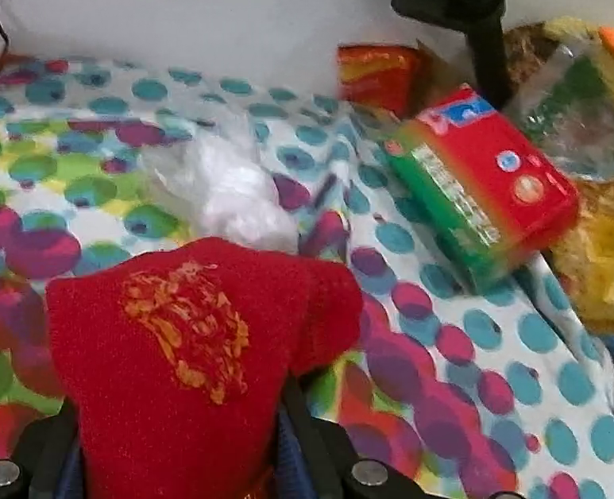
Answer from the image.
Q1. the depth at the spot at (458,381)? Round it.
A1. Around 0.20 m.

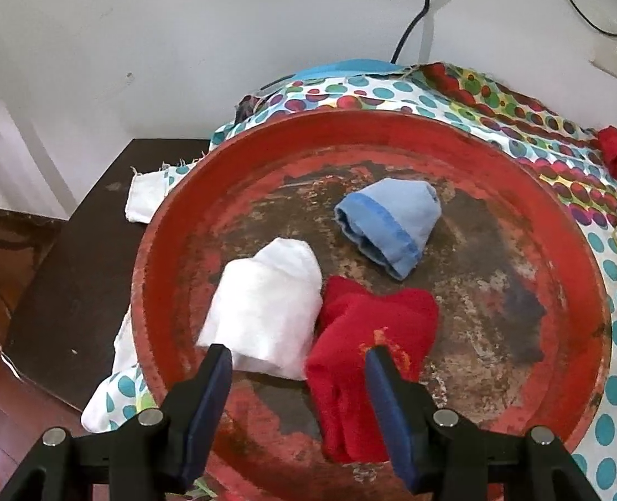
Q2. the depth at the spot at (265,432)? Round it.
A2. Around 0.17 m.

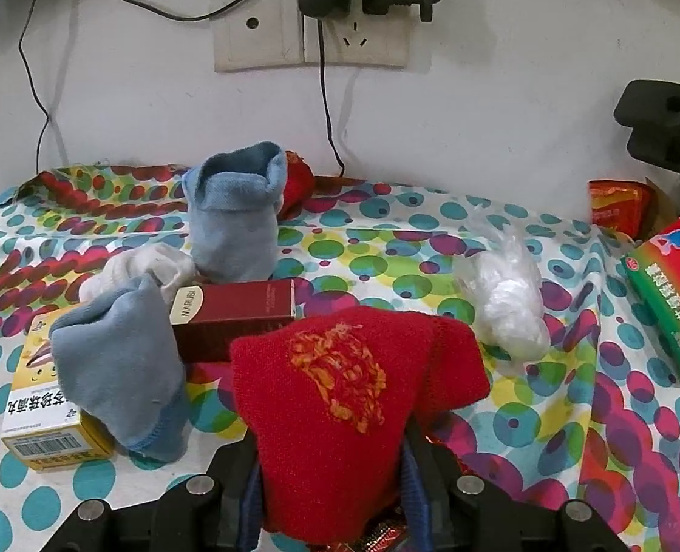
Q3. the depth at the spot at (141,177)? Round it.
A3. Around 0.35 m.

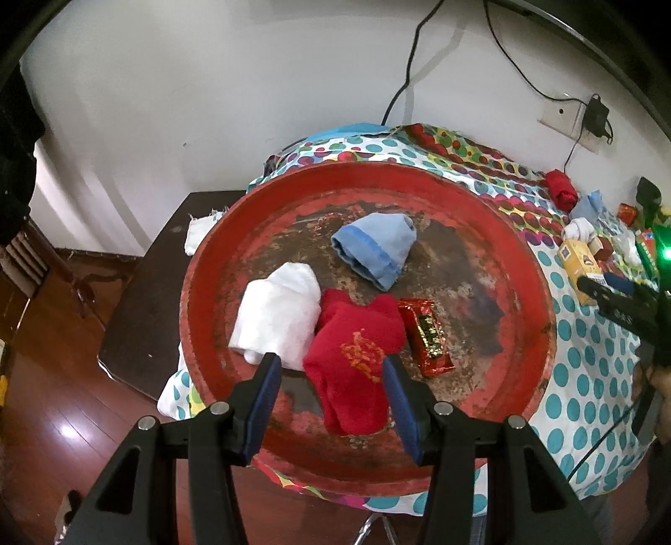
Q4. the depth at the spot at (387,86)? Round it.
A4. Around 0.32 m.

